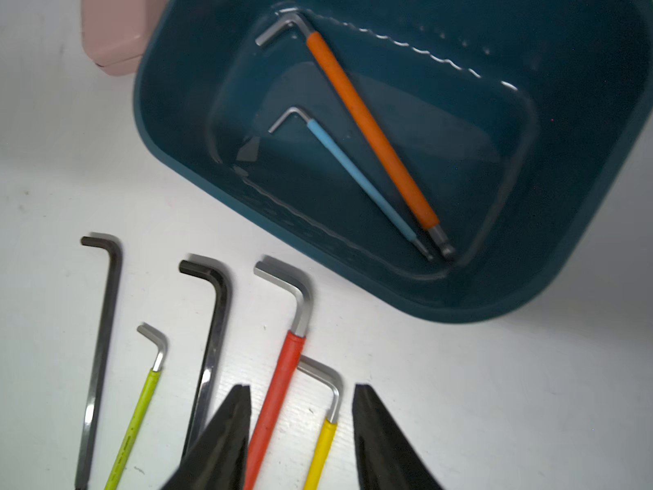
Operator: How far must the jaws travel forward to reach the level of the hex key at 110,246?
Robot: 5.9 inches
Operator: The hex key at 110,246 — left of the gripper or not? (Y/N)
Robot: Y
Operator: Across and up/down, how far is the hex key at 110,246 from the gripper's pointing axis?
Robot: left 6.4 inches, then down 0.8 inches
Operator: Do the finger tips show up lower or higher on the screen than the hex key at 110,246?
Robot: lower
